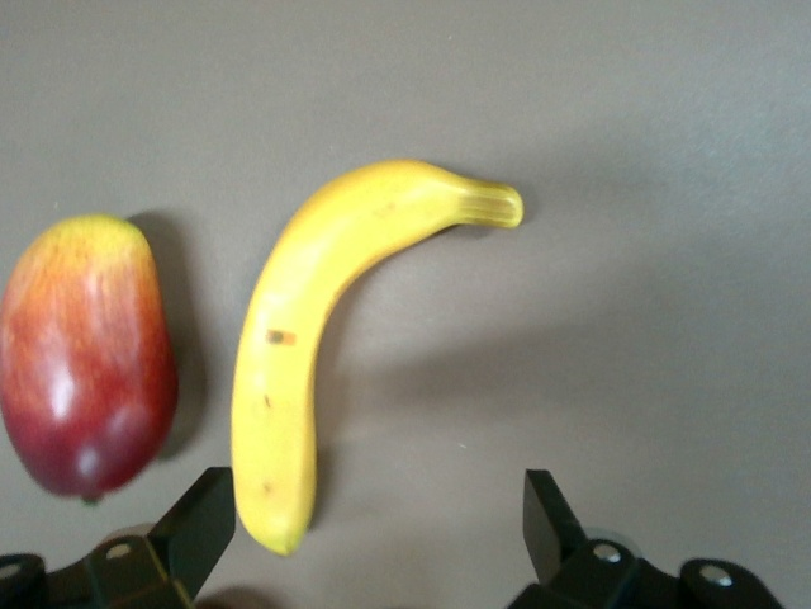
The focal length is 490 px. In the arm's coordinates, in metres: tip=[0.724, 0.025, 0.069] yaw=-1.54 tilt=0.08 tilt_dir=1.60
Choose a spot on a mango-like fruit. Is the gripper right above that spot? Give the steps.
Mango-like fruit: at (83, 355)
Going straight down, the gripper lands at: (400, 427)
Error right in the picture ~ -0.118 m
Error up in the picture ~ 0.044 m
Picture right, in the arm's axes = (cos(yaw), sin(yaw)) = (cos(-1.54), sin(-1.54)) = (0.031, -1.000)
Picture up, in the arm's axes = (-sin(yaw), cos(yaw)) = (1.000, 0.031)
Move = error right * picture right + error up * picture up = -0.118 * (0.031, -1.000) + 0.044 * (1.000, 0.031) = (0.040, 0.119) m
Target = tip + move = (0.724, 0.025) + (0.040, 0.119) = (0.764, 0.144) m
Length of the move = sqrt(0.040**2 + 0.119**2) = 0.126 m
Lined up (within 0.02 m)? 0.126 >= 0.02, so no
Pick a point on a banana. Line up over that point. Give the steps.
Banana: at (279, 368)
Going straight down, the gripper lands at: (400, 427)
Error right in the picture ~ -0.044 m
Error up in the picture ~ 0.036 m
Picture right, in the arm's axes = (cos(yaw), sin(yaw)) = (cos(-1.54), sin(-1.54)) = (0.031, -1.000)
Picture up, in the arm's axes = (-sin(yaw), cos(yaw)) = (1.000, 0.031)
Move = error right * picture right + error up * picture up = -0.044 * (0.031, -1.000) + 0.036 * (1.000, 0.031) = (0.035, 0.045) m
Target = tip + move = (0.724, 0.025) + (0.035, 0.045) = (0.759, 0.070) m
Length of the move = sqrt(0.035**2 + 0.045**2) = 0.057 m
Lined up before the move (within 0.02 m)? 0.057 >= 0.02, so no
